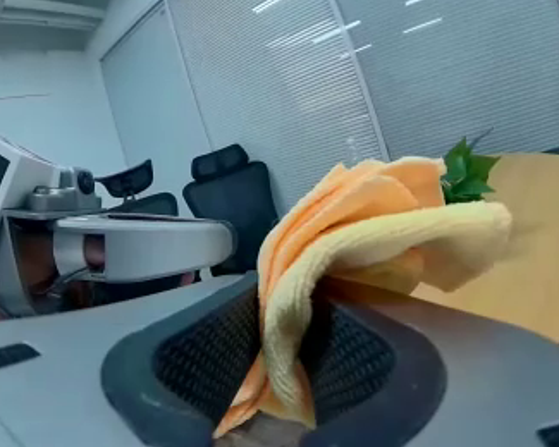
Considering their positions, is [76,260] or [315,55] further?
[315,55]

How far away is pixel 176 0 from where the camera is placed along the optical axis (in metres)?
1.310

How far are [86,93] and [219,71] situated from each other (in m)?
1.512

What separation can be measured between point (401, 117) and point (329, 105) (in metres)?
0.379

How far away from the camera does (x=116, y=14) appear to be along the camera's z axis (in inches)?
61.79

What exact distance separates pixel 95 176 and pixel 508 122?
2917 mm

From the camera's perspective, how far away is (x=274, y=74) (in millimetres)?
1288

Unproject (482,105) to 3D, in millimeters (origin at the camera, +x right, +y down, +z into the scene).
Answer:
(976, -492, 960)

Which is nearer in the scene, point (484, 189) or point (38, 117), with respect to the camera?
point (484, 189)

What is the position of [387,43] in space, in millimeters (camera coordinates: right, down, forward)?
(545, -841, 1001)

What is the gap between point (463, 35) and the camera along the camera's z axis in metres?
0.845

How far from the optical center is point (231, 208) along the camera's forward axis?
1.491 metres

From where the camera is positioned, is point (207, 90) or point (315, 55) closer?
point (315, 55)

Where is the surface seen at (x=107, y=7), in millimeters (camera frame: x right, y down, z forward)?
(-1651, -1871, 1578)

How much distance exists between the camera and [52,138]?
1718 millimetres

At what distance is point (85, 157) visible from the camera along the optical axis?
6.300 ft

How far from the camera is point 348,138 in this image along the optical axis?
1284mm

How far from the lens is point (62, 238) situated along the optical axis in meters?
0.119

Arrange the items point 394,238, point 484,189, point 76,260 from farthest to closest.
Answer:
point 484,189
point 76,260
point 394,238

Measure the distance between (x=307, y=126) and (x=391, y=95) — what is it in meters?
0.478

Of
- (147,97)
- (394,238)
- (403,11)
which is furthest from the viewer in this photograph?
(147,97)

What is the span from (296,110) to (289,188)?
0.463m

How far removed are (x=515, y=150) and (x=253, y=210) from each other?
1.414 meters
